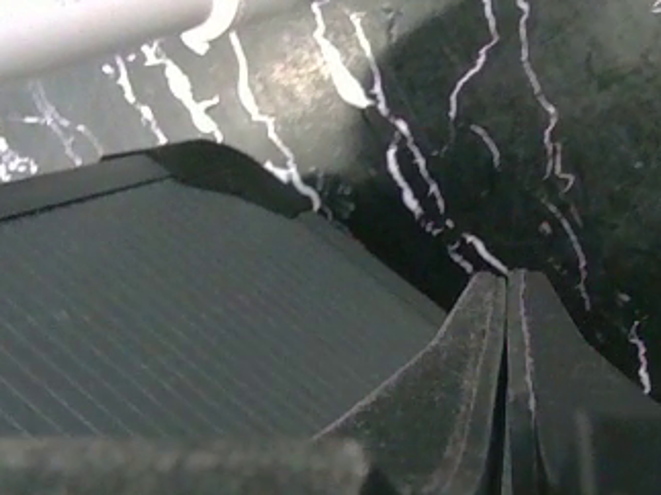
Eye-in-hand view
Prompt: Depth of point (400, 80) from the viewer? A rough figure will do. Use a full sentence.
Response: In this image, the depth of point (400, 80) is roughly 299 mm.

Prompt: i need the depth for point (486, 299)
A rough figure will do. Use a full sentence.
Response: Looking through the camera, point (486, 299) is about 124 mm away.

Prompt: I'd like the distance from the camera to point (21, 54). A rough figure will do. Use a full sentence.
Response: The distance from the camera to point (21, 54) is 218 mm.

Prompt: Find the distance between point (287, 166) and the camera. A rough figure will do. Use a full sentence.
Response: In this image, the depth of point (287, 166) is roughly 341 mm.

